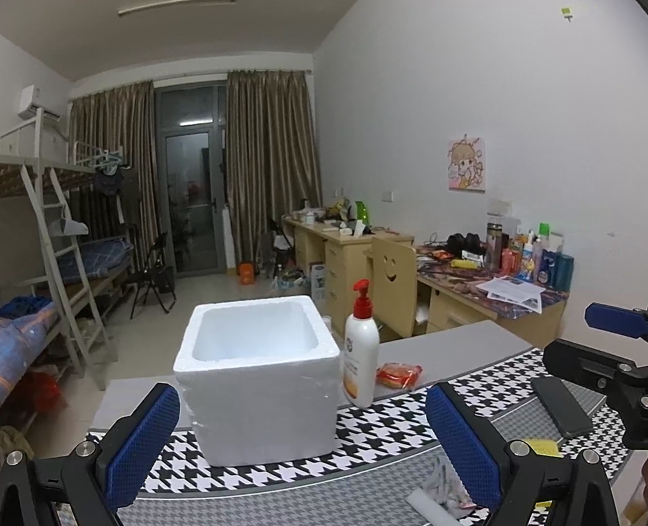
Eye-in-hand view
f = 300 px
white foam box (x, y) - x=258, y=377
